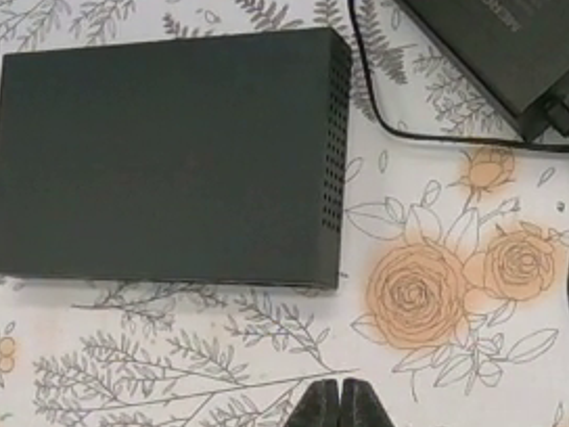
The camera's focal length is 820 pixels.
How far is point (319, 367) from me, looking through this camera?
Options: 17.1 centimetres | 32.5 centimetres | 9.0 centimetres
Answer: 32.5 centimetres
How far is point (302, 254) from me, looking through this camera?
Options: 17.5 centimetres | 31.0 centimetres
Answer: 31.0 centimetres
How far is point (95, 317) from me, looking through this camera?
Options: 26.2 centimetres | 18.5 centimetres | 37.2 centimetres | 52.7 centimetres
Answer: 37.2 centimetres
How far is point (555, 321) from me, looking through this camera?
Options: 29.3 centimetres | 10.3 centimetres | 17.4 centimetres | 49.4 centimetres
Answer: 29.3 centimetres
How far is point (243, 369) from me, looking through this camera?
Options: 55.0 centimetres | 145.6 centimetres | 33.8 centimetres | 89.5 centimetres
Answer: 33.8 centimetres
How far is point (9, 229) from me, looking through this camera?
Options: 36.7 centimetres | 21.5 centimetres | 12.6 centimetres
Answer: 36.7 centimetres
